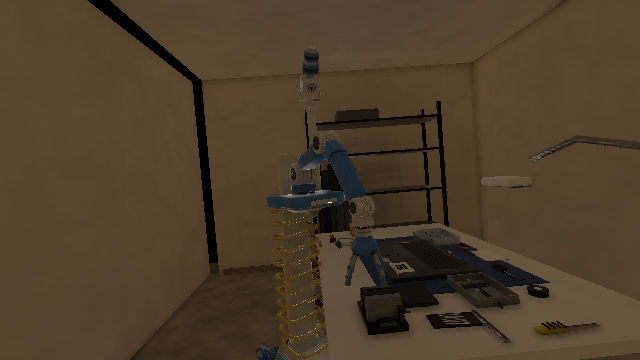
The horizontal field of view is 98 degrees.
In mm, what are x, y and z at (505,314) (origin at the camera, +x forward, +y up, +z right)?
(963, -462, 637)

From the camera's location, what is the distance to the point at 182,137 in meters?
3.29

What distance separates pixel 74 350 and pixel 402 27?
348.4 cm

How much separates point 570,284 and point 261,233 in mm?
3206

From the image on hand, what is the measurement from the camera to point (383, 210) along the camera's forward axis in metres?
3.84

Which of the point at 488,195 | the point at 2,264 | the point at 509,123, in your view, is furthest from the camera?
the point at 488,195

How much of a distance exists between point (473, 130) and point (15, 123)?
441.1cm

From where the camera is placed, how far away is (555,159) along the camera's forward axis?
8.789 ft

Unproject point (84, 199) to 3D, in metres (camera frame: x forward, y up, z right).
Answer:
(1.787, -0.124, -1.501)

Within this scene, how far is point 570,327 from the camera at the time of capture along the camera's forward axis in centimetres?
84.7

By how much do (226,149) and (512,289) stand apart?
133.46 inches

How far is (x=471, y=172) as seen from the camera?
3.88 m

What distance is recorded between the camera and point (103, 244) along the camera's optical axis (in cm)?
191.7

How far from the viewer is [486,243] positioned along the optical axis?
177.9 centimetres

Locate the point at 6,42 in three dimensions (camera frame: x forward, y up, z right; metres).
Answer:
(1.386, 0.680, -1.550)

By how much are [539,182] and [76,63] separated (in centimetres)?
405.8

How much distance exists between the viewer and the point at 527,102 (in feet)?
9.70

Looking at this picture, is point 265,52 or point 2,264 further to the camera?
point 265,52

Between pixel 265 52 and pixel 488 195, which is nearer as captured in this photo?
pixel 265 52

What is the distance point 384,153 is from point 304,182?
6.059 feet

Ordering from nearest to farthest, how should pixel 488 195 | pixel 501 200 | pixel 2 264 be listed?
pixel 2 264 < pixel 501 200 < pixel 488 195

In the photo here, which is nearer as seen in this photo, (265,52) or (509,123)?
(265,52)

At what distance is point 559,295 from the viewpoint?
1061mm
